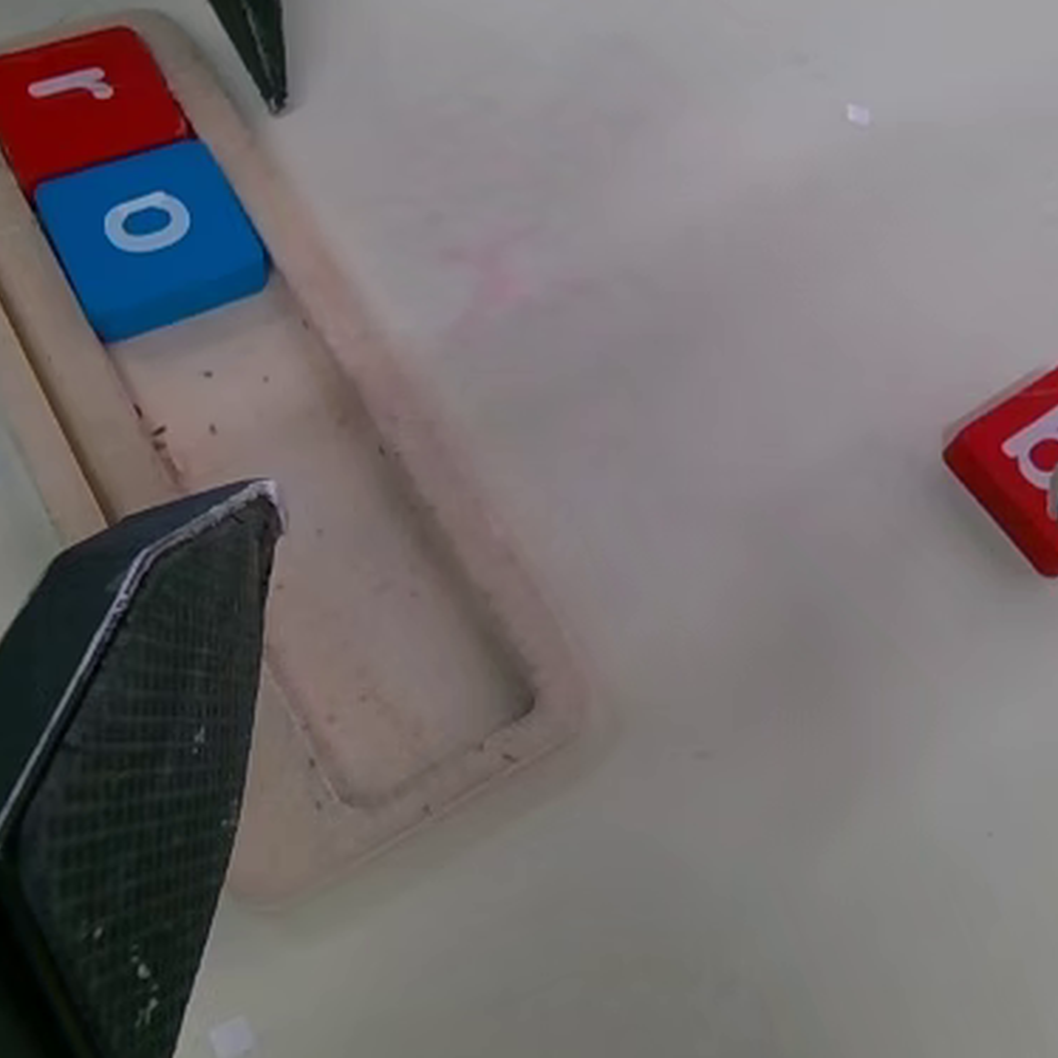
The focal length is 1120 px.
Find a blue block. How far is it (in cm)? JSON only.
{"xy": [157, 241], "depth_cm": 19.4}
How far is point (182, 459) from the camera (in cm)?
17.9
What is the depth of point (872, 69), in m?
0.24
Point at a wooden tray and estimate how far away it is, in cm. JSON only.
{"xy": [420, 660], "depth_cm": 16.8}
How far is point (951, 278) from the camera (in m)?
0.22
